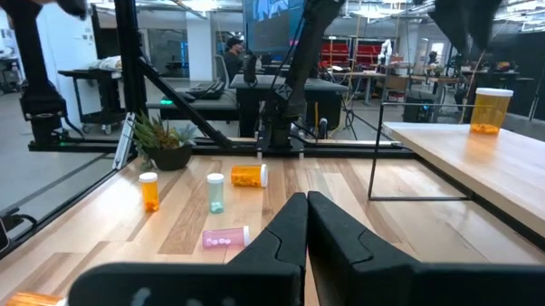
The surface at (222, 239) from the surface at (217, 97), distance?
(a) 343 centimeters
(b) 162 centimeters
b
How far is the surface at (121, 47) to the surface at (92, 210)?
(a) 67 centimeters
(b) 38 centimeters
b
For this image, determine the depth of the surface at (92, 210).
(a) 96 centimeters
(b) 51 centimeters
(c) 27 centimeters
b
